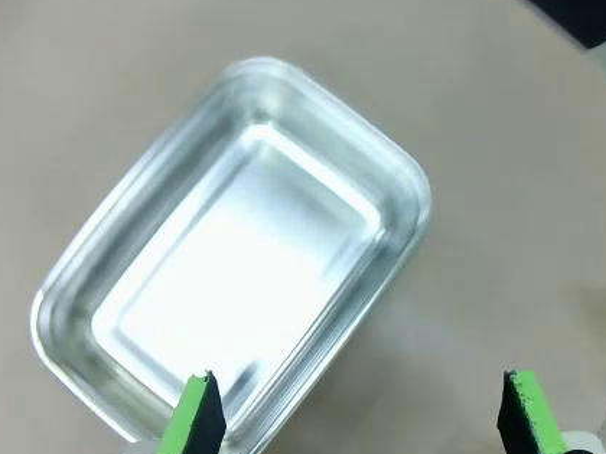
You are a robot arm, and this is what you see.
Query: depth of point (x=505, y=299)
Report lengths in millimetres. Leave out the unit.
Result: 295
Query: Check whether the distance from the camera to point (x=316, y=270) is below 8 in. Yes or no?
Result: No
